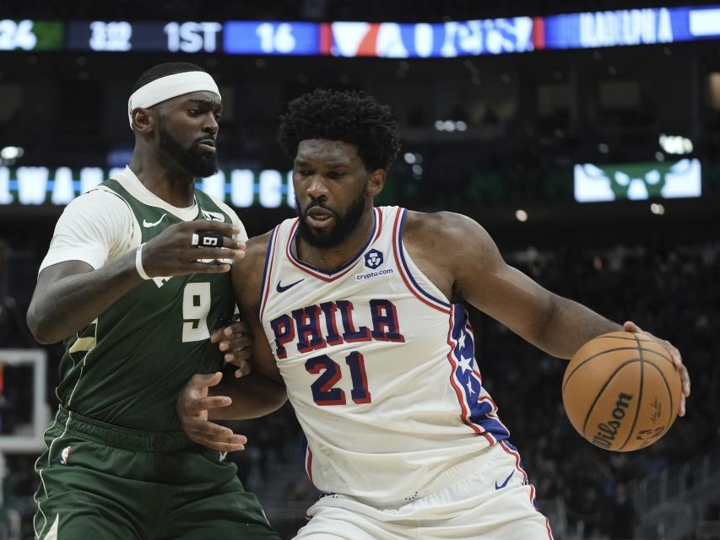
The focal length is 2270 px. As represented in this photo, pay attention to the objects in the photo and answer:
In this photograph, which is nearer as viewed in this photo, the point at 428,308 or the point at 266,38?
the point at 428,308

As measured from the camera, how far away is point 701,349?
42.0 metres

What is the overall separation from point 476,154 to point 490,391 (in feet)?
15.5

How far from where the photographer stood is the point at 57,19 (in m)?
44.6

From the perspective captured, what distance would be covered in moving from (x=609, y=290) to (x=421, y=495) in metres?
37.2

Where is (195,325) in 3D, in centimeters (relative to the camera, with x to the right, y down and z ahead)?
(-63, 21, 876)

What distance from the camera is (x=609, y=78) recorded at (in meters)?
50.1

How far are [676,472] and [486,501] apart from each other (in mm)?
27472

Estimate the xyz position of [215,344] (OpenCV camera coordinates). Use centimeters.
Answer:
(-57, 29, 894)

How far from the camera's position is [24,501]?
33009 millimetres

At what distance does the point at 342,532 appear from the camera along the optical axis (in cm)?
794

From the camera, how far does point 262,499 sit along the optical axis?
36.2 m

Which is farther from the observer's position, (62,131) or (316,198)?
(62,131)

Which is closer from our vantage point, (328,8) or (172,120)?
(172,120)

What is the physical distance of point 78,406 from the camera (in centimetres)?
868

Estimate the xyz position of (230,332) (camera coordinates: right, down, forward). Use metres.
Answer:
(-0.50, 0.24, 8.72)

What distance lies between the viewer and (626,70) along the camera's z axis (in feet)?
162

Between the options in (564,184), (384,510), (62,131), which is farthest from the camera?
(62,131)

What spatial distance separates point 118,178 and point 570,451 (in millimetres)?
28869

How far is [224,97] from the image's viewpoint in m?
53.4

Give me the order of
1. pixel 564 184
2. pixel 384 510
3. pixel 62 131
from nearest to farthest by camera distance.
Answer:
pixel 384 510
pixel 564 184
pixel 62 131

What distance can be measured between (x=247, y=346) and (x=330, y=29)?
36.2 m

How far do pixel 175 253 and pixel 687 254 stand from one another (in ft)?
133
